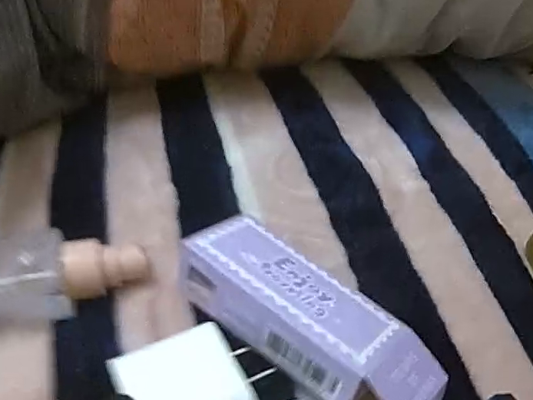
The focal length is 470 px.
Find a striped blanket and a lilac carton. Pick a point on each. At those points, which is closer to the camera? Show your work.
Striped blanket: at (236, 150), depth ~ 25.9 cm
Lilac carton: at (306, 329), depth ~ 15.6 cm
Compare the depths: 15.6 < 25.9
Answer: lilac carton
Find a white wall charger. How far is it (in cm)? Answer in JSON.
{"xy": [191, 391], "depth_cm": 15.4}
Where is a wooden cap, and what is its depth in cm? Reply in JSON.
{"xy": [84, 270], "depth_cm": 17.7}
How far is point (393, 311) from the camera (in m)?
0.21
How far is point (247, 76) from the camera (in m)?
0.31
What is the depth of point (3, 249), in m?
0.17
